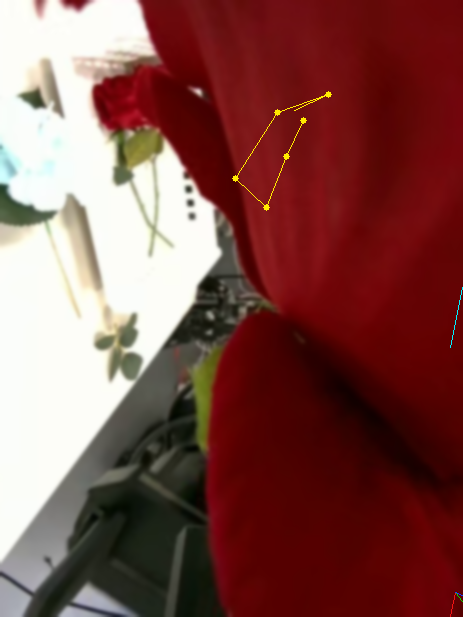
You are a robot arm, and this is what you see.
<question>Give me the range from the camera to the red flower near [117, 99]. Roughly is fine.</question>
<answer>0.60 m.</answer>
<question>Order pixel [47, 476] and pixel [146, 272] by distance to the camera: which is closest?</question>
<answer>Pixel [47, 476].</answer>
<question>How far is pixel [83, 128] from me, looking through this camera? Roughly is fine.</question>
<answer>0.56 m.</answer>
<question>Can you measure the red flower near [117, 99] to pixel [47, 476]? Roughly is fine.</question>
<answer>0.51 m.</answer>
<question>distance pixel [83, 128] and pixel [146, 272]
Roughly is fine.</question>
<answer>0.26 m.</answer>
